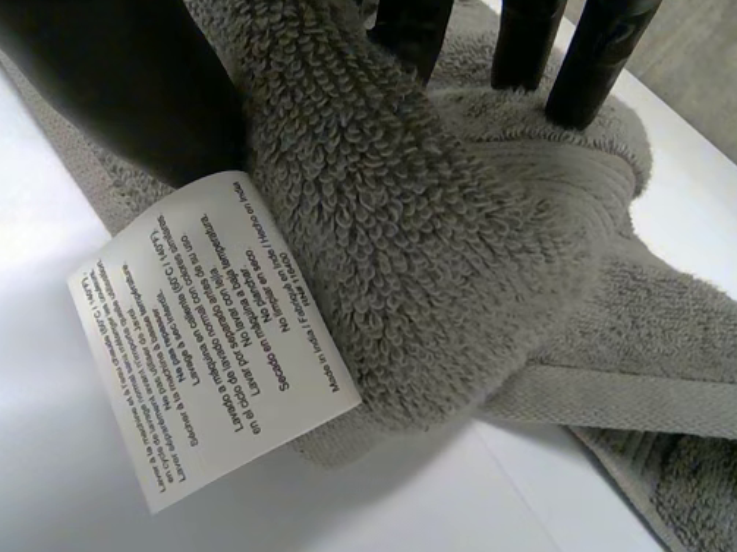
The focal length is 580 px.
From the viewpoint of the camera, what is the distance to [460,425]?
0.542 ft

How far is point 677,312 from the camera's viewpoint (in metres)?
0.189

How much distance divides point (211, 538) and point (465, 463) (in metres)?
0.070

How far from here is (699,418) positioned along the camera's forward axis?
0.157 metres

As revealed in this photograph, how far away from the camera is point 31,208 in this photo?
0.151m

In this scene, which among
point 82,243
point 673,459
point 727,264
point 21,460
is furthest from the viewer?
point 727,264

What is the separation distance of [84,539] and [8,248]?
0.075 m

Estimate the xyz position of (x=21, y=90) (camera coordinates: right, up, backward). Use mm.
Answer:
(-106, 57, -169)

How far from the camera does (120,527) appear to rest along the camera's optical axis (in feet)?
0.387

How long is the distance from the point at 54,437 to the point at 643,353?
0.163m

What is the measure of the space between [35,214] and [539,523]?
0.159m

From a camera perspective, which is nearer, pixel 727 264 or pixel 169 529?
pixel 169 529

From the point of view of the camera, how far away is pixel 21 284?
0.453 ft

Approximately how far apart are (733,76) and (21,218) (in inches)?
25.21

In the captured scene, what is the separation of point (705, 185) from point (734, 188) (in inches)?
1.79

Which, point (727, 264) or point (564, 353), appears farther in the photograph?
point (727, 264)

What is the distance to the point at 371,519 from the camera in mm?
140

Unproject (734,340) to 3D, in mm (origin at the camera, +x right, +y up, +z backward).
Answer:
(112, -20, -181)

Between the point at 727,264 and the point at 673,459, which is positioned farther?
the point at 727,264

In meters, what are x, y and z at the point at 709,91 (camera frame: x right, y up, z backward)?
(0.342, 0.185, -0.586)

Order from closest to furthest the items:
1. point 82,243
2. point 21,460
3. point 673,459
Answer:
point 21,460 → point 82,243 → point 673,459

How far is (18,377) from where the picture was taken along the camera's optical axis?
126 millimetres

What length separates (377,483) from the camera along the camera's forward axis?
0.145 metres
